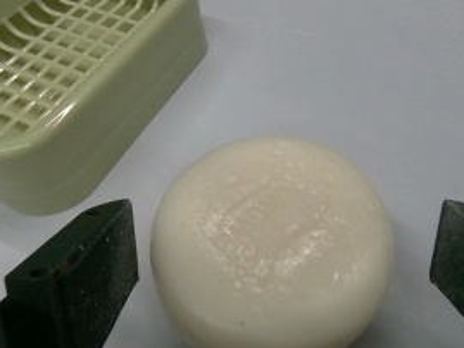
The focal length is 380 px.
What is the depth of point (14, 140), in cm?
11.5
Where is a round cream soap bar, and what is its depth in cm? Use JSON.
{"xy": [273, 252], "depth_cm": 9.2}
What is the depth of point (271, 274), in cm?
8.9
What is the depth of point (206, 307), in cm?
8.7
